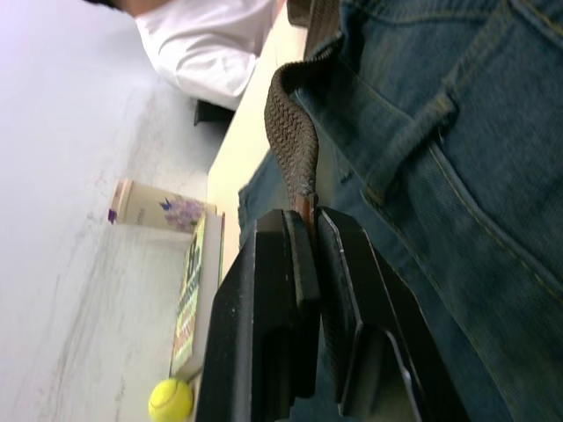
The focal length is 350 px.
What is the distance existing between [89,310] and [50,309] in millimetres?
58

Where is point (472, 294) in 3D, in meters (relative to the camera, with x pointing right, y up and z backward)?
(0.072, -0.032, -0.128)

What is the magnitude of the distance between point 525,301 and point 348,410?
3.08 inches

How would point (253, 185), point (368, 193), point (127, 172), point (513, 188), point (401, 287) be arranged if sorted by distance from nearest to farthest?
point (401, 287)
point (513, 188)
point (368, 193)
point (253, 185)
point (127, 172)

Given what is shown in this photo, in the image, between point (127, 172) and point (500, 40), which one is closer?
point (500, 40)

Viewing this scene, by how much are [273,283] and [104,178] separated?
2.584 feet

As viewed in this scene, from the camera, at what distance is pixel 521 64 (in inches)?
4.80

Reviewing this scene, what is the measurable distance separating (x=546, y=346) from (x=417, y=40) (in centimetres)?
15.9

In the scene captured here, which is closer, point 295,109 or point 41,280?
point 295,109

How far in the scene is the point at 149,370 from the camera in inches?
22.21

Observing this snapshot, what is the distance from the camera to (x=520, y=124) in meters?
0.119

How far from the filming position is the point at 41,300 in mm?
569

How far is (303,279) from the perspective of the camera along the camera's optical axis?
67mm

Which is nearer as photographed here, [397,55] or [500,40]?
[500,40]

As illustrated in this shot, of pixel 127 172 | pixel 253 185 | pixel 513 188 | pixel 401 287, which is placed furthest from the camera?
pixel 127 172

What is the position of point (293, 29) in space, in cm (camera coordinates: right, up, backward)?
(1.8, 25.5, -48.5)

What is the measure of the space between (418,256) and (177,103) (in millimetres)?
933

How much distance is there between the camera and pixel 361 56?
0.244 m

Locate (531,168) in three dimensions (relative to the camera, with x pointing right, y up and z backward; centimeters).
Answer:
(8.3, 1.4, -11.2)

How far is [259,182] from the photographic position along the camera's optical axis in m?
0.445

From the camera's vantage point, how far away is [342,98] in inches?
9.96

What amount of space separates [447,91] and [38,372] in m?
0.638

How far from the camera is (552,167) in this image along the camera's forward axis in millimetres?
107
